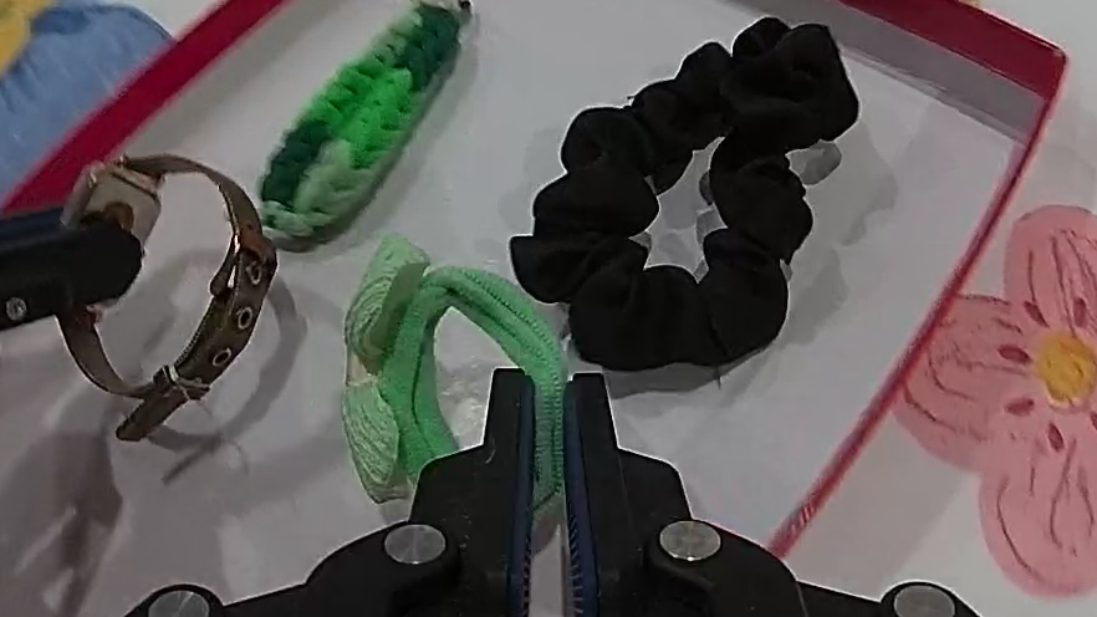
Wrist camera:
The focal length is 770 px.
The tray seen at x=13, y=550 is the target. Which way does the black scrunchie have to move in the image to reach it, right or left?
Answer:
left
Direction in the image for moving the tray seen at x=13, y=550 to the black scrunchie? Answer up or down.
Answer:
up
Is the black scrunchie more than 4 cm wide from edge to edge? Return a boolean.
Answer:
True
